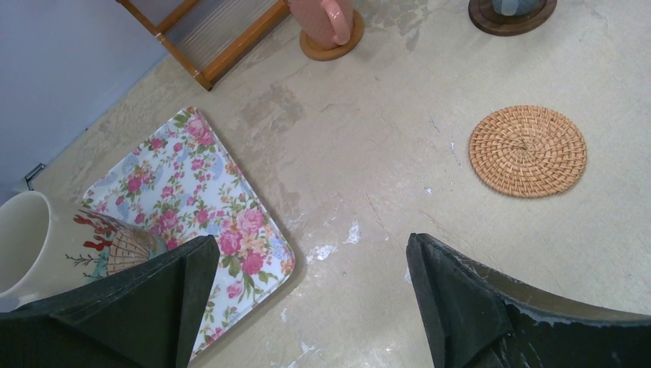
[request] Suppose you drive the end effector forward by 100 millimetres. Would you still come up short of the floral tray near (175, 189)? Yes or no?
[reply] Yes.
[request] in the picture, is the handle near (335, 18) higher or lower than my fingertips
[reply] Higher.
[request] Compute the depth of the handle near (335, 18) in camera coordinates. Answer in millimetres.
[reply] 337
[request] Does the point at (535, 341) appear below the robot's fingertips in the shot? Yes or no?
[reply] Yes.
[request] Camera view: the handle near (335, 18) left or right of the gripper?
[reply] right
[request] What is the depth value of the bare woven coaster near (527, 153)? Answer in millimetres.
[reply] 308
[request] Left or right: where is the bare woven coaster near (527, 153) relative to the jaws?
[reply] right
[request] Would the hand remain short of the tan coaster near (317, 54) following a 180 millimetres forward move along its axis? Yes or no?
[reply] Yes.
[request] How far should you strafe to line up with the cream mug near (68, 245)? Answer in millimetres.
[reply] left by 217
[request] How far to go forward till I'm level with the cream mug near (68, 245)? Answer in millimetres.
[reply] 71
